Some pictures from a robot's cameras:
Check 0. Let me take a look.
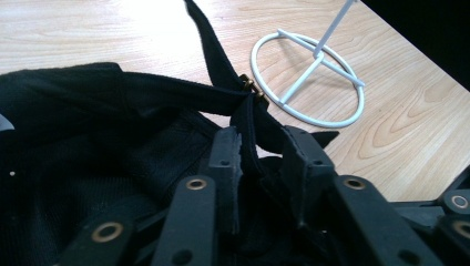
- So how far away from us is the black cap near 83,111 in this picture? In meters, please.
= 0.104
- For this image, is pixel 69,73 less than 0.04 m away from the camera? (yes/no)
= No
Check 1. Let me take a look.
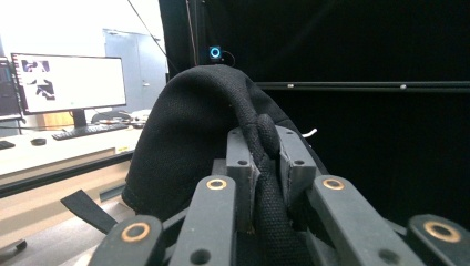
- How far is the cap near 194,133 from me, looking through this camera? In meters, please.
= 0.151
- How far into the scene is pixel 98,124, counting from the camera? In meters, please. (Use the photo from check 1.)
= 1.731
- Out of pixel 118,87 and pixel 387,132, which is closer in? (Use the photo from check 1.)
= pixel 387,132
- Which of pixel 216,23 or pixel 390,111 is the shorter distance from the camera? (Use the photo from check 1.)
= pixel 390,111
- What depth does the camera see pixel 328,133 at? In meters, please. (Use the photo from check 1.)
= 1.211
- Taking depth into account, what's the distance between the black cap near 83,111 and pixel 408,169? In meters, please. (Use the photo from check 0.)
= 0.270
